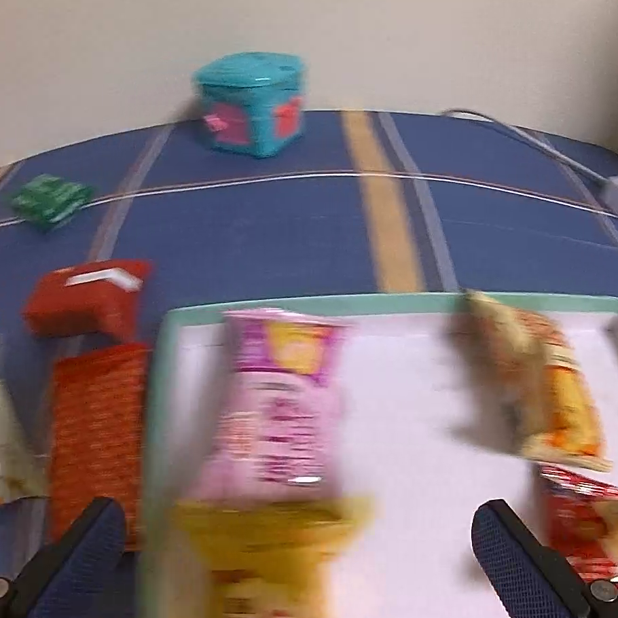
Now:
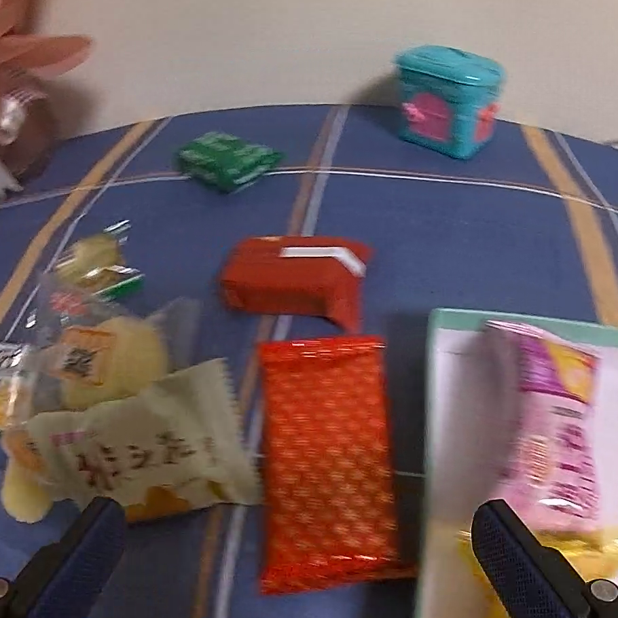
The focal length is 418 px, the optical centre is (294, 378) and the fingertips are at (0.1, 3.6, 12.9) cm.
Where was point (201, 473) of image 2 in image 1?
[3, 473]
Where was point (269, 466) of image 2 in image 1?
[52, 462]
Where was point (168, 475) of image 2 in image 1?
out of view
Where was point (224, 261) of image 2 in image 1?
[29, 295]
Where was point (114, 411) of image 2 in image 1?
out of view
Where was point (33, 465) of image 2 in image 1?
out of view
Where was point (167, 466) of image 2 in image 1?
out of view
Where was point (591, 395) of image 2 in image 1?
[321, 366]
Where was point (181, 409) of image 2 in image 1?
out of view
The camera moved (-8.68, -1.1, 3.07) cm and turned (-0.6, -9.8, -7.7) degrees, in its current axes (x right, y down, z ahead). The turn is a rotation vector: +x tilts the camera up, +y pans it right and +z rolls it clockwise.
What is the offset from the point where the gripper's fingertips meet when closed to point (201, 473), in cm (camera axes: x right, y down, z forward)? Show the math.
Same point in image 1: (3, 473)
Lens distortion: too large to triangulate
Depth ≈ 16.9 cm
Right of the camera ≈ -3.9 cm
Down from the camera ≈ 4.0 cm
Offset = (right, down, depth) - fingertips = (-3.9, 4.0, 16.9) - (0.1, 3.6, 12.9) = (-4.0, 0.4, 4.0) cm
Would the fingertips close on that exact spot? no
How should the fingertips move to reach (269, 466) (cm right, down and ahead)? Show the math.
Same point in image 1: (52, 462)
Lens distortion: too large to triangulate
Depth ≈ 18.0 cm
Right of the camera = (x - centre x) · depth / focal length = (269 - 294) · 18.0 / 418 = -1.1 cm
Down from the camera = (y - centre y) · depth / focal length = (466 - 378) · 18.0 / 418 = 3.8 cm
Offset = (right, down, depth) - fingertips = (-1.1, 3.8, 18.0) - (0.1, 3.6, 12.9) = (-1.2, 0.2, 5.1) cm
Would the fingertips close on that exact spot? no
